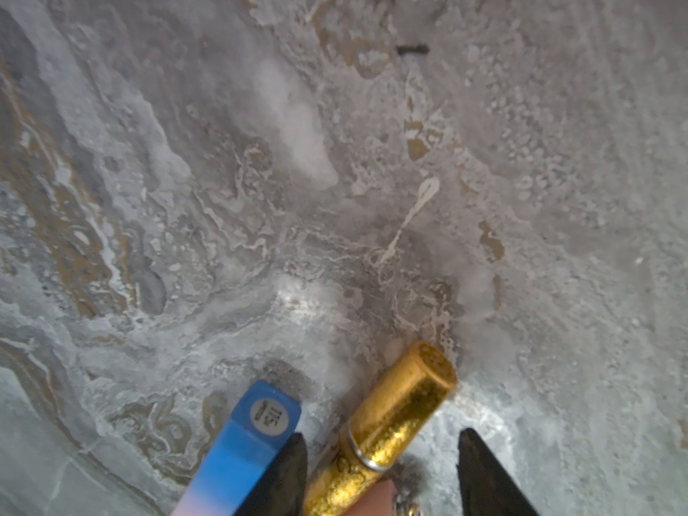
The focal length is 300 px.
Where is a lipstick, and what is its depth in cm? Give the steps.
Position in the image: (386, 421)
Opposite edges: (351, 417), (399, 456)
Span in pixels = √((399 − 351)² + (456 − 417)²) = 62 px
True span ≈ 1.8 cm
Depth = focal length × true span / span in pixels = 300 × 1.8 / 62 = 8.7 cm
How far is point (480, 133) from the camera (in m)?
0.081
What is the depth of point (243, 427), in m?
0.089
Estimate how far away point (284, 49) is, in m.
0.077
